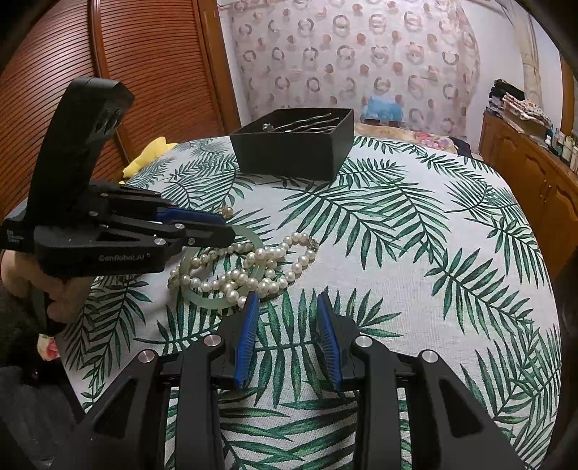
nearer of the surface at (454, 286) and the surface at (402, 163)	the surface at (454, 286)
estimated depth of the surface at (366, 329)	120 millimeters
Distance (the surface at (478, 270), the surface at (253, 148))	262 millimeters
the surface at (478, 270) distance from lens	127 millimeters
the surface at (253, 148) camera range	245 millimeters
proximity winner the surface at (347, 203) vs the surface at (427, 133)	the surface at (347, 203)
